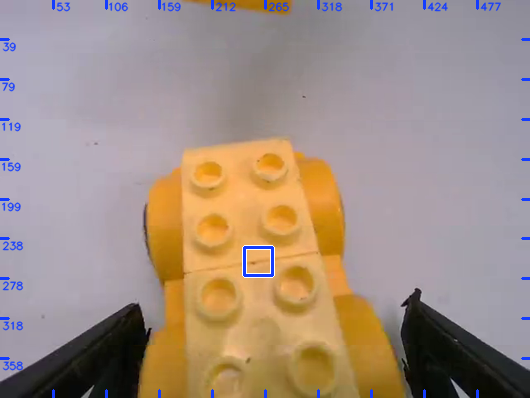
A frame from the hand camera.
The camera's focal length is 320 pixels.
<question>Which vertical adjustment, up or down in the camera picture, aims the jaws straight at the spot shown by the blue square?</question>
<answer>In the picture, up.</answer>
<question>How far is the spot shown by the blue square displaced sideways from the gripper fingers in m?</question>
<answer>Best guess: 0.004 metres to the left.</answer>
